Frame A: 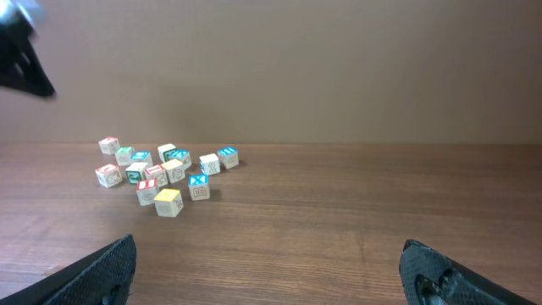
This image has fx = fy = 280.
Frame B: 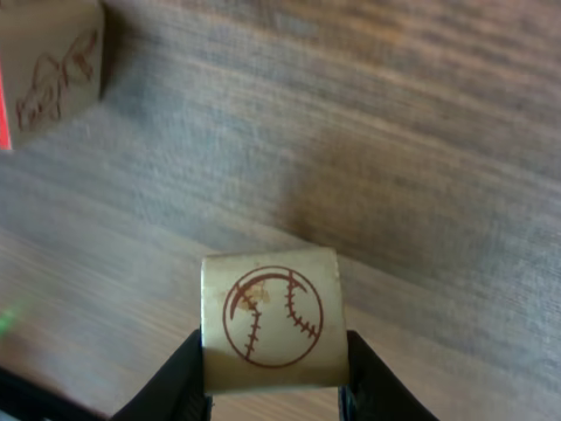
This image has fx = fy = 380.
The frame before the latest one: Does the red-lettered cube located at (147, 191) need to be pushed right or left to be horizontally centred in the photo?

right

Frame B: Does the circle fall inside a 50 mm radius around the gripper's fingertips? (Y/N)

Y.

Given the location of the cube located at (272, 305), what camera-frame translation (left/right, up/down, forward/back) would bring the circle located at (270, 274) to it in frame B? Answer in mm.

right 1; down 7; back 2

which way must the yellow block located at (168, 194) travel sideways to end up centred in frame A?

right

